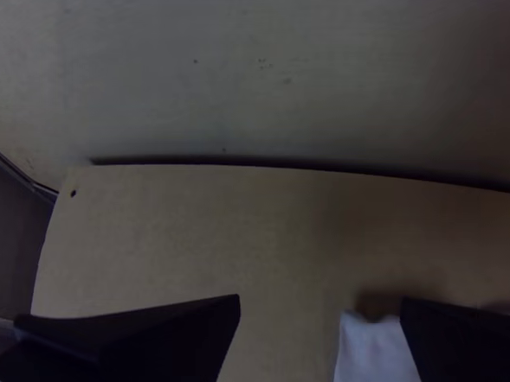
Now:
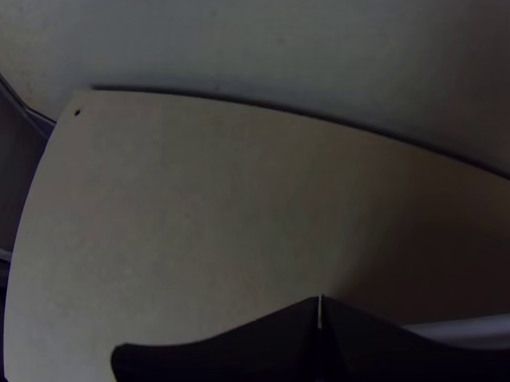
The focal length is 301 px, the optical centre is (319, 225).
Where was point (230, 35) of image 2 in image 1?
[218, 85]
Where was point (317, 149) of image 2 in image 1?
[349, 211]
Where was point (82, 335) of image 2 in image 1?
out of view
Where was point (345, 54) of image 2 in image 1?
[364, 85]
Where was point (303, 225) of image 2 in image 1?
[342, 311]
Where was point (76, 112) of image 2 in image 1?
[72, 192]
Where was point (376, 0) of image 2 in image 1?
[389, 6]
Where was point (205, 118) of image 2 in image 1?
[211, 188]
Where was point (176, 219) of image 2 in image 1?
hidden
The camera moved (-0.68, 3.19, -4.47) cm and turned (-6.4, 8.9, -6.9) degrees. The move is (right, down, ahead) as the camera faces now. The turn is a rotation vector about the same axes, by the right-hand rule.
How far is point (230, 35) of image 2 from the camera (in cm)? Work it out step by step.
In image 1: (218, 85)
Lens distortion: too large to triangulate
Depth by eye ~ 18.5 cm
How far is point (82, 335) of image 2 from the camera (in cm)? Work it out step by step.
In image 1: out of view, so can't triangulate
Depth by eye ~ 16.7 cm
